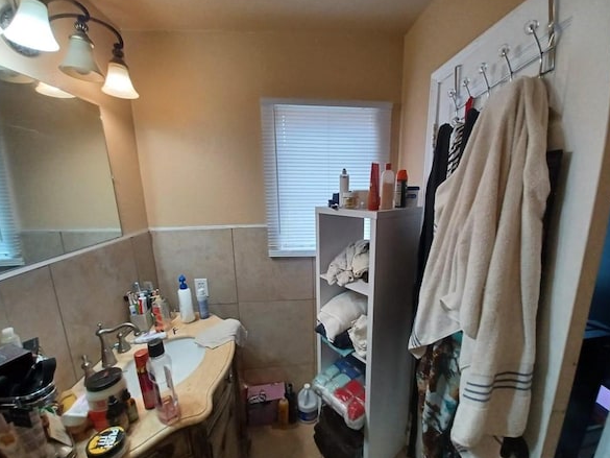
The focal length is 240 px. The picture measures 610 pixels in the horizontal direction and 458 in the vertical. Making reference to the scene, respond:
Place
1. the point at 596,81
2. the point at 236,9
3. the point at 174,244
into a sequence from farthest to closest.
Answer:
the point at 174,244, the point at 236,9, the point at 596,81

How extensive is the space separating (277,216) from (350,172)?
513mm

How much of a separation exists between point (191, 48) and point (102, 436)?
1645 millimetres

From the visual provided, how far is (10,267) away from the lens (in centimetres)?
69

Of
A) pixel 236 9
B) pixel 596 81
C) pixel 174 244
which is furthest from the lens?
pixel 174 244

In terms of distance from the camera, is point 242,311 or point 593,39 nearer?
point 593,39

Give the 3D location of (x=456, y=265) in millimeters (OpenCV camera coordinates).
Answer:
(428, 105, 687)

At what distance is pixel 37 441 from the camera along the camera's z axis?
54 cm

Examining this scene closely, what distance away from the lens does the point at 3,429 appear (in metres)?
0.53

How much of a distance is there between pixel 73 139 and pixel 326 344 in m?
1.49

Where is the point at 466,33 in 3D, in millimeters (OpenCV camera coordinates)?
(613, -735, 952)

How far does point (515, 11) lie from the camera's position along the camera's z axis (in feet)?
2.35

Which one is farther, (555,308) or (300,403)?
(300,403)

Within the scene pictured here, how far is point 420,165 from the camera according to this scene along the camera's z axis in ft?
4.21

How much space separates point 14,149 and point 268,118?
100cm

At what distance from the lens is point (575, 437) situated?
0.94 m

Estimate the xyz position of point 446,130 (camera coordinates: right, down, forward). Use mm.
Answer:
(523, -358, 914)

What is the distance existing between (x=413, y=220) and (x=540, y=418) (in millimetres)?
717

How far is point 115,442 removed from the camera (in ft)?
2.02

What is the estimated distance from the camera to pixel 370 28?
133 centimetres

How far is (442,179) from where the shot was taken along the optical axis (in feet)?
3.00

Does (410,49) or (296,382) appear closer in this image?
(410,49)

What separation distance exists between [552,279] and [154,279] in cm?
172
